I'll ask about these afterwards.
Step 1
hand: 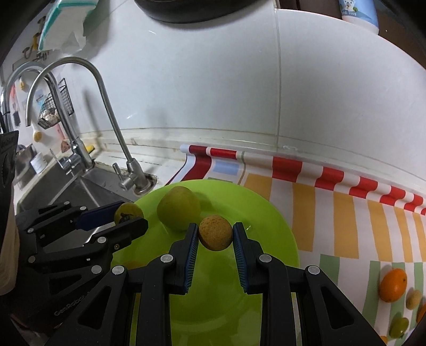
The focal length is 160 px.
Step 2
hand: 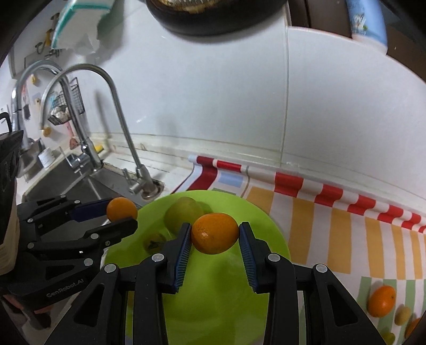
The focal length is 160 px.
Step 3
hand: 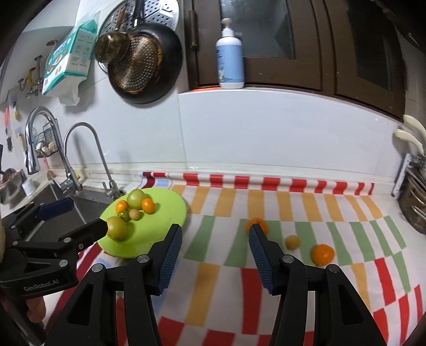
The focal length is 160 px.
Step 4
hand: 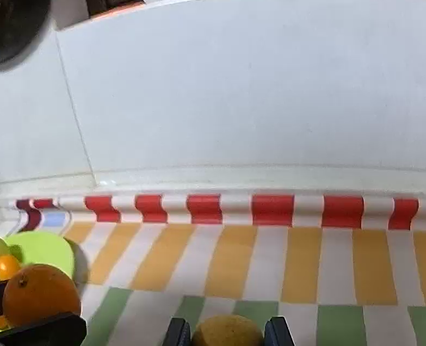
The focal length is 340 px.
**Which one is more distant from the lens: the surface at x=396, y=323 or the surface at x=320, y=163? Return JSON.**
{"result": "surface at x=320, y=163"}

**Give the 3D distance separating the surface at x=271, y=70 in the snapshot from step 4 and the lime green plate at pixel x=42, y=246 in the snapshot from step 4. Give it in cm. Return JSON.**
{"result_cm": 32.2}

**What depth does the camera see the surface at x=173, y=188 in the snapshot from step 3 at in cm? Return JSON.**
{"result_cm": 45.2}

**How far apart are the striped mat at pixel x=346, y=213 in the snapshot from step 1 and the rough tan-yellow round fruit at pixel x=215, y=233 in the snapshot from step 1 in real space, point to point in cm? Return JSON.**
{"result_cm": 19.4}

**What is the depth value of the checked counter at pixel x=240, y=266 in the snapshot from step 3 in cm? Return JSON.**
{"result_cm": 24.2}

